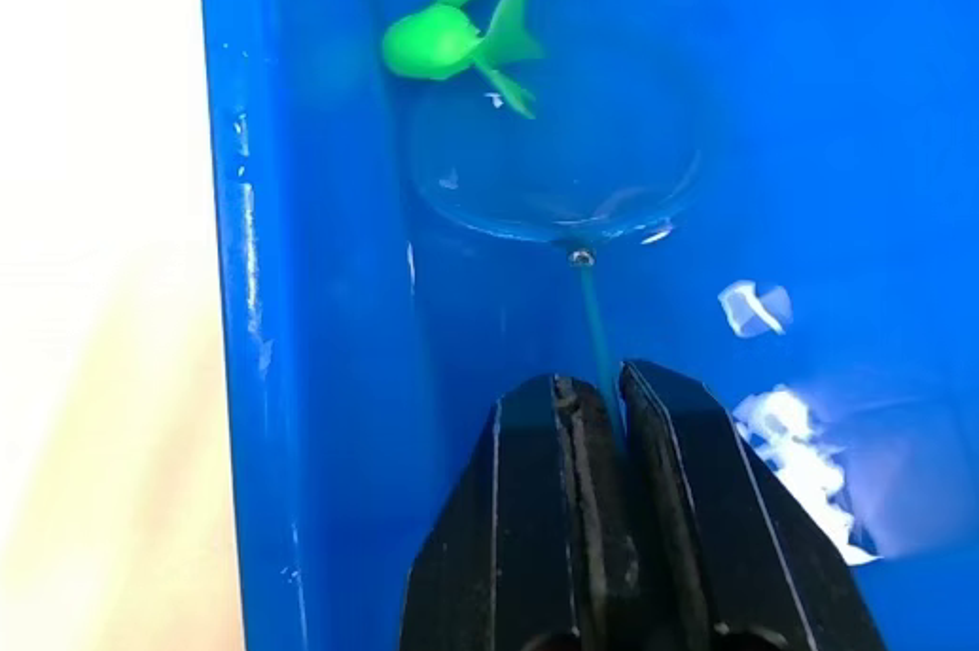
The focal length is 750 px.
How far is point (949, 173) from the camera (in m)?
0.162
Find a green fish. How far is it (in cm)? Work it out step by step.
Pixel: (434, 42)
Endpoints: (394, 73), (539, 47)
Span in the image = sqrt((539 - 394)^2 + (73 - 47)^2) = 147 px
Actual span ≈ 3.1 cm
Distance from the camera = focal length * actual span / span in the image = 750 * 3.1 / 147 = 15.8 cm
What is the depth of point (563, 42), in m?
0.161
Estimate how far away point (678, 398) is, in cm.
7.7
